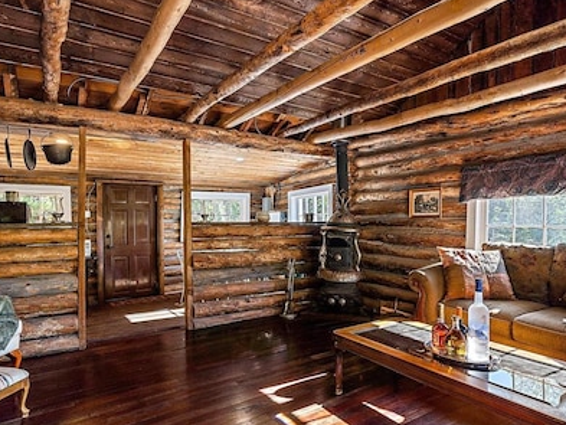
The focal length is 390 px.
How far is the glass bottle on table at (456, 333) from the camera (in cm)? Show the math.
Endpoints: (456, 313), (456, 359)
Physical size: about 28.7 cm
Size in pixels = 359 - 313 = 46 px
Distance = focal length * physical size / size in pixels = 390 * 28.7 / 46 = 243.3 cm
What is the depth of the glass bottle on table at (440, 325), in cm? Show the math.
Endpoints: (443, 303), (436, 353)
Physical size: about 32.2 cm
Size in pixels = sqrt((443 - 436)^2 + (353 - 303)^2) = 50 px
Distance = focal length * physical size / size in pixels = 390 * 32.2 / 50 = 251.2 cm
